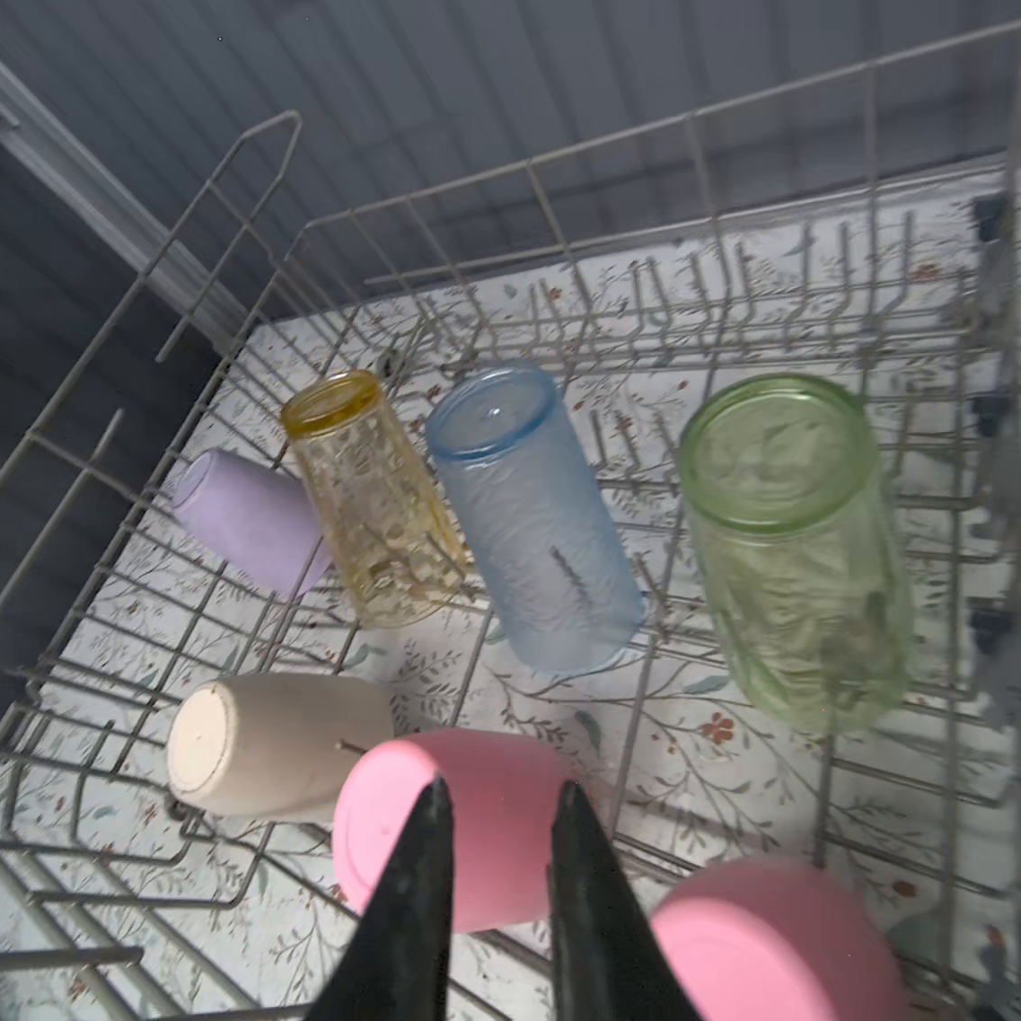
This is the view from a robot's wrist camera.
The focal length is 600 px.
To slide the lilac opaque plastic tumbler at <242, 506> toward the pink cup at <506, 776>, which way should I push it, left or right, from the camera's view? right
Suppose the wrist-camera picture is spun 180 degrees. Of the lilac opaque plastic tumbler or the pink cup at <506, 776>, which ends up closer to the image's top? the pink cup
To give the pink cup at <506, 776> more sideways clearance from the lilac opaque plastic tumbler, which way should the pink cup at <506, 776> be slid in the image, left or right? right
Which would a lidar pulse from the camera bounce back from sooner: the pink cup at <506, 776> or the lilac opaque plastic tumbler? the pink cup
